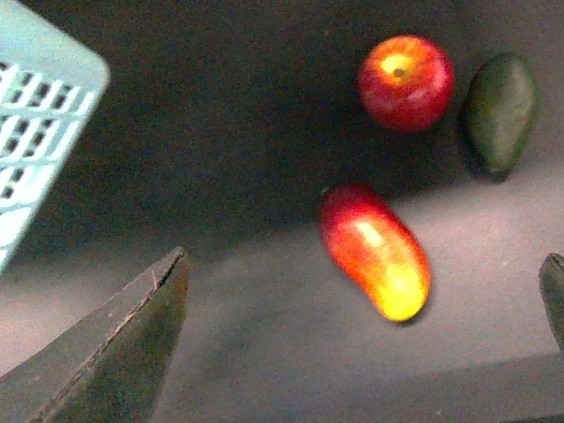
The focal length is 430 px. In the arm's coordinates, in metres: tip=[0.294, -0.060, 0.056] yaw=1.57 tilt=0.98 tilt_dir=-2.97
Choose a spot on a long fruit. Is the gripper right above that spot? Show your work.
Long fruit: at (375, 250)
Spot straight below the gripper: (419, 337)
Gap right in the picture: about -0.027 m
Gap up in the picture: about 0.061 m
Picture right, in the arm's axes = (cos(yaw), sin(yaw)) = (cos(1.57), sin(1.57)) = (0.001, 1.000)
Picture up, in the arm's axes = (-sin(yaw), cos(yaw)) = (-1.000, 0.001)
Move = gap right * picture right + gap up * picture up = -0.027 * (0.001, 1.000) + 0.061 * (-1.000, 0.001) = (-0.061, -0.027) m
Target = tip + move = (0.294, -0.060) + (-0.061, -0.027) = (0.233, -0.087) m
Distance to move = sqrt((-0.061)^2 + (-0.027)^2) = 0.067 m
Lined up (within 0.02 m)? 0.067 >= 0.02, so no
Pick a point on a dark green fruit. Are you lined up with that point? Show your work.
Dark green fruit: at (501, 111)
Spot straight below the gripper: (419, 337)
Gap right in the picture: about 0.079 m
Gap up in the picture: about 0.164 m
Picture right, in the arm's axes = (cos(yaw), sin(yaw)) = (cos(1.57), sin(1.57)) = (0.001, 1.000)
Picture up, in the arm's axes = (-sin(yaw), cos(yaw)) = (-1.000, 0.001)
Move = gap right * picture right + gap up * picture up = 0.079 * (0.001, 1.000) + 0.164 * (-1.000, 0.001) = (-0.164, 0.079) m
Target = tip + move = (0.294, -0.060) + (-0.164, 0.079) = (0.130, 0.019) m
Distance to move = sqrt((-0.164)^2 + 0.079^2) = 0.182 m
Lined up (within 0.02 m)? 0.182 >= 0.02, so no
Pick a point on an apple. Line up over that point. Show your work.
Apple: at (406, 84)
Spot straight below the gripper: (419, 337)
Gap right in the picture: about 0.007 m, after correcting for the viewing angle (in raw pixels, the point is left of the landing spot)
Gap up in the picture: about 0.186 m
Picture right, in the arm's axes = (cos(yaw), sin(yaw)) = (cos(1.57), sin(1.57)) = (0.001, 1.000)
Picture up, in the arm's axes = (-sin(yaw), cos(yaw)) = (-1.000, 0.001)
Move = gap right * picture right + gap up * picture up = 0.007 * (0.001, 1.000) + 0.186 * (-1.000, 0.001) = (-0.186, 0.007) m
Target = tip + move = (0.294, -0.060) + (-0.186, 0.007) = (0.108, -0.053) m
Distance to move = sqrt((-0.186)^2 + 0.007^2) = 0.186 m
Lined up to begin with (within 0.02 m)? 0.186 >= 0.02, so no
